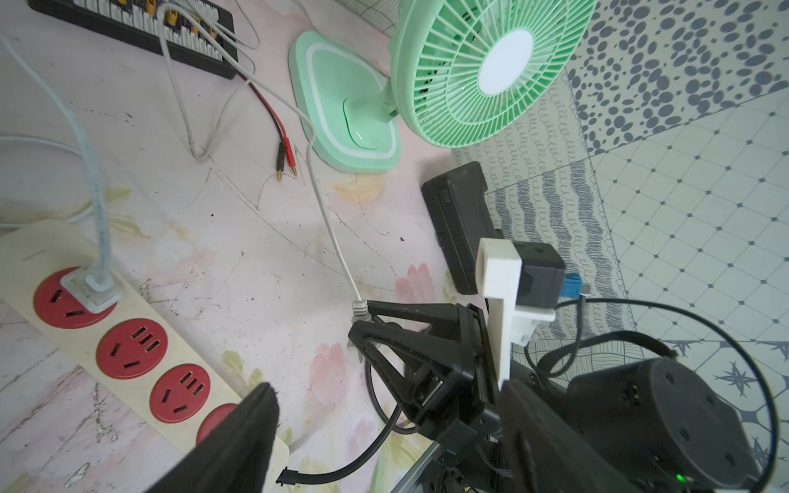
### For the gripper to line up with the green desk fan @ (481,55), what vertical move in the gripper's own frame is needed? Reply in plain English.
The green desk fan @ (481,55) is 0.116 m up.

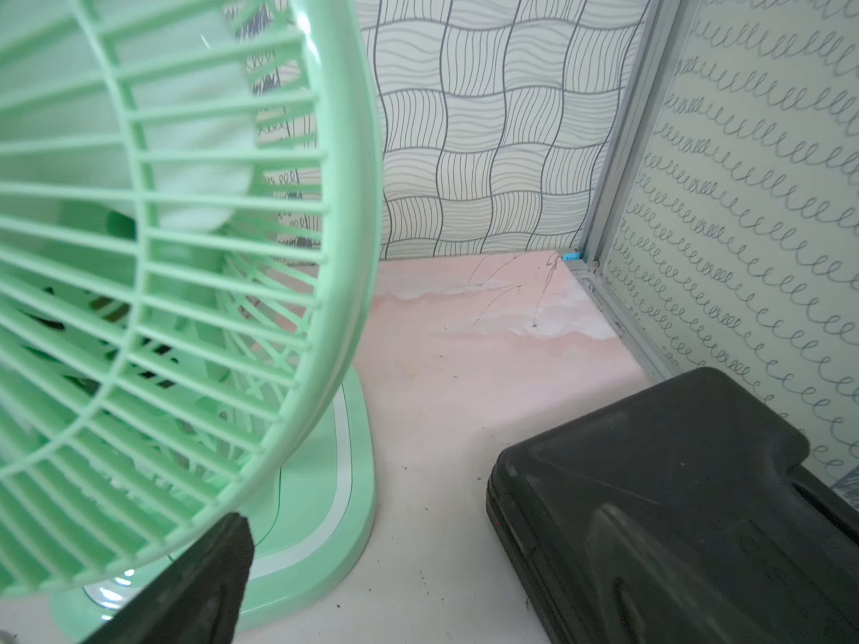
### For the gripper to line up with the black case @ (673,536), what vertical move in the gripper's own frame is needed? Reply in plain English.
The black case @ (673,536) is 0.081 m down.

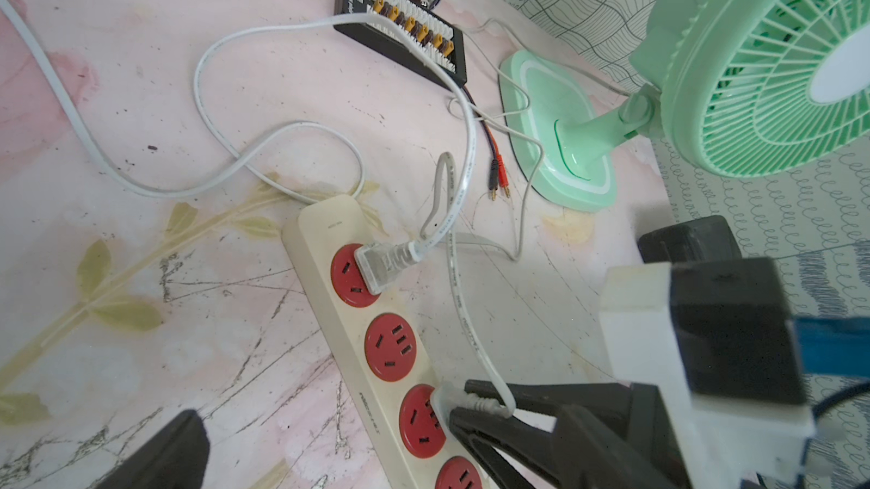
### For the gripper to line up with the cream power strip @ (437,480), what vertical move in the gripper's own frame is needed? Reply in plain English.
The cream power strip @ (437,480) is 0.133 m down.

